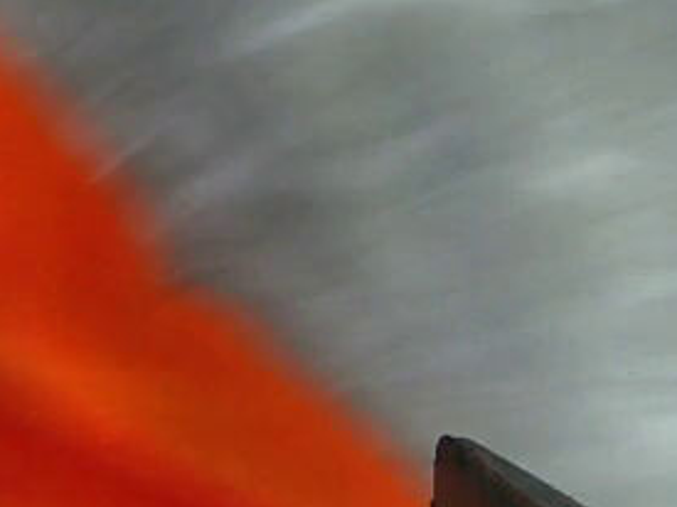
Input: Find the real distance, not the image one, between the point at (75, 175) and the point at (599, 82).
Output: around 84mm
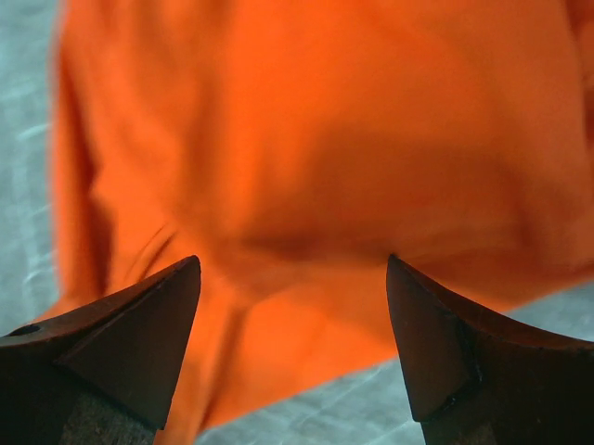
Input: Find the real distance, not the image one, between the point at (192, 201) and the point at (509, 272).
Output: around 145mm
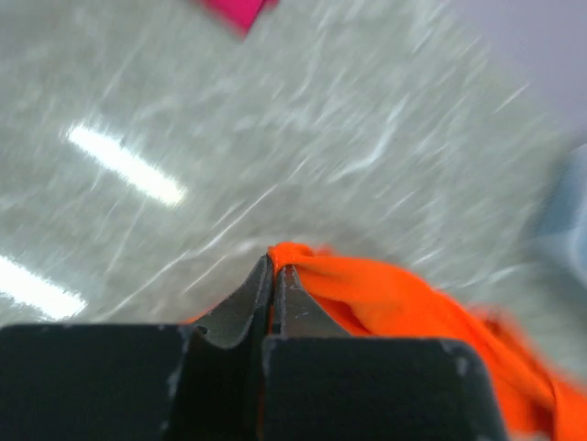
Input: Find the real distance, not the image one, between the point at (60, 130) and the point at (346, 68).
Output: around 327mm
